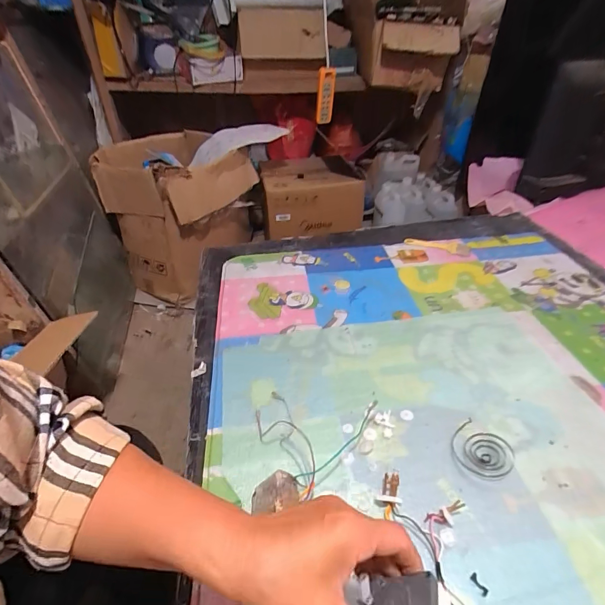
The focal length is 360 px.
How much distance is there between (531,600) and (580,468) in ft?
0.645

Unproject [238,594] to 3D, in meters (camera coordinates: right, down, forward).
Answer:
(-0.040, 0.182, 0.224)

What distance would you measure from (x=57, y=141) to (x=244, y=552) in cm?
116.4

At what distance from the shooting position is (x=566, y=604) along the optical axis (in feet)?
1.253

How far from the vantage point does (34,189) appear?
0.920m

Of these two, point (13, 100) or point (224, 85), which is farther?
point (224, 85)

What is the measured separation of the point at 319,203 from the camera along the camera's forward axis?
1.259m

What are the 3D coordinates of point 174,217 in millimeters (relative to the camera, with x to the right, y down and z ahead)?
(-368, -245, 1034)

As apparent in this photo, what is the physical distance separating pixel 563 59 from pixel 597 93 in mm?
176

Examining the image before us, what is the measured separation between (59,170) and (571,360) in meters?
1.261

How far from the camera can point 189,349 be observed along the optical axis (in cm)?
112.1

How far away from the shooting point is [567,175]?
1251 millimetres

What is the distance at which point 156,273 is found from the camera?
1180 mm

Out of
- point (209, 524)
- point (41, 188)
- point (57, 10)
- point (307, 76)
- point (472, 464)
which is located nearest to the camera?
point (209, 524)

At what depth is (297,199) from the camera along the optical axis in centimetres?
125.2

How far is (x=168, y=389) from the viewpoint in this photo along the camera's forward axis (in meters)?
1.022

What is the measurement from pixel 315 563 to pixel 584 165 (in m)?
1.521

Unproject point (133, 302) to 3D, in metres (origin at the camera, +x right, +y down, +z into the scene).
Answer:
(-0.583, -0.001, 1.243)

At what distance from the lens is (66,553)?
0.259 meters

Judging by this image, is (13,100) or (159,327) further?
(159,327)

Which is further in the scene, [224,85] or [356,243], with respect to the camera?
[224,85]

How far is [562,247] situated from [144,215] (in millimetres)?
1172

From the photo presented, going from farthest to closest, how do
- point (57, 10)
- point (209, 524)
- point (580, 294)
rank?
point (57, 10)
point (580, 294)
point (209, 524)
